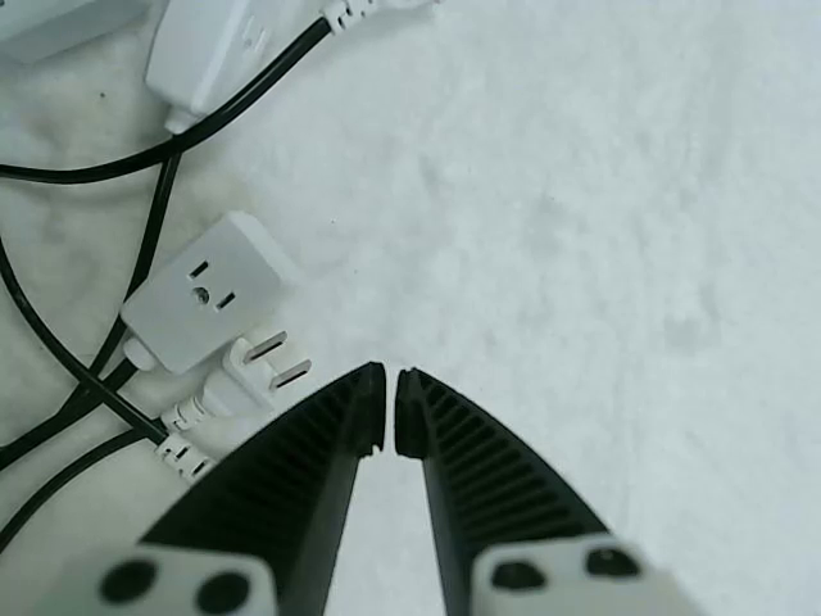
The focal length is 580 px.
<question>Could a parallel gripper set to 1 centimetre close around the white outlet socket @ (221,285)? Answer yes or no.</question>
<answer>No.</answer>
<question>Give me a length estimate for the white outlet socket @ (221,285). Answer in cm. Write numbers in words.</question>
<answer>Five centimetres.</answer>
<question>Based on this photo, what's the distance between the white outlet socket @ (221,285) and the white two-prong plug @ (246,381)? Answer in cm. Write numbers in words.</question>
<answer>Three centimetres.</answer>
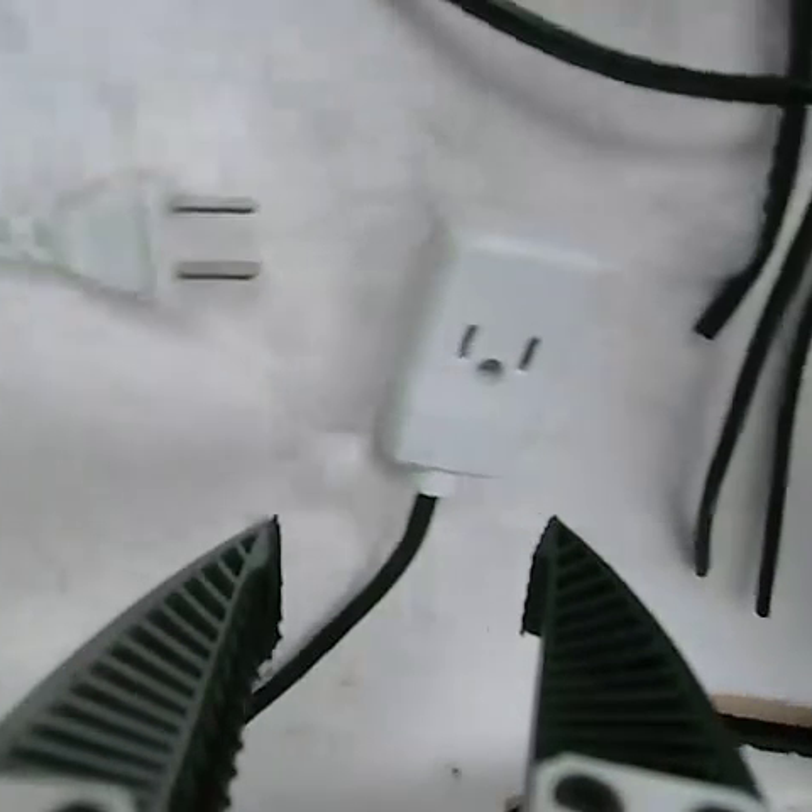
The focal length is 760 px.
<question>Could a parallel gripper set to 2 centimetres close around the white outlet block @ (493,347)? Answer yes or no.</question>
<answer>No.</answer>
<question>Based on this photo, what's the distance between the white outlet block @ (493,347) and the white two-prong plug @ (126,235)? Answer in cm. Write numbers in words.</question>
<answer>Seven centimetres.</answer>
